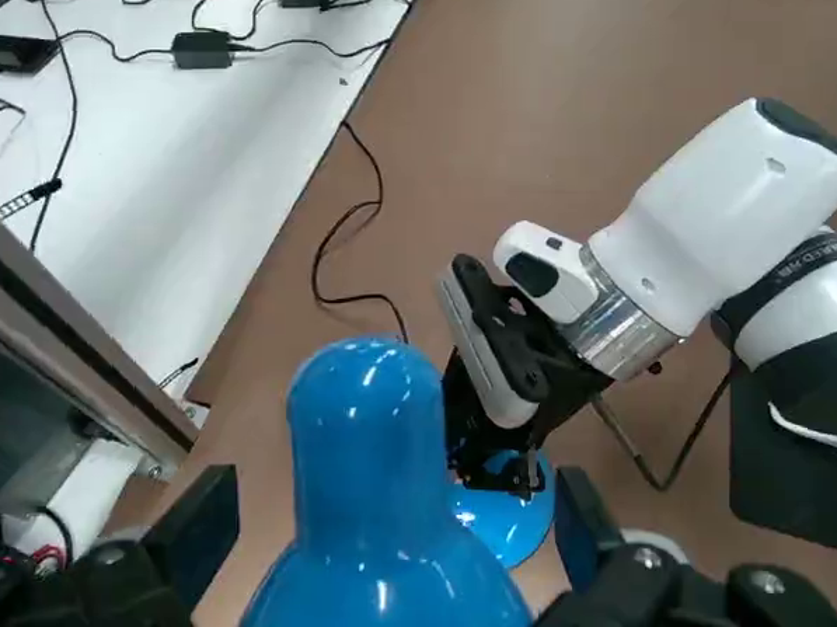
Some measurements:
tool tip to the blue lampshade @ x=377, y=515, distance please
Use millimetres. Answer: 20 mm
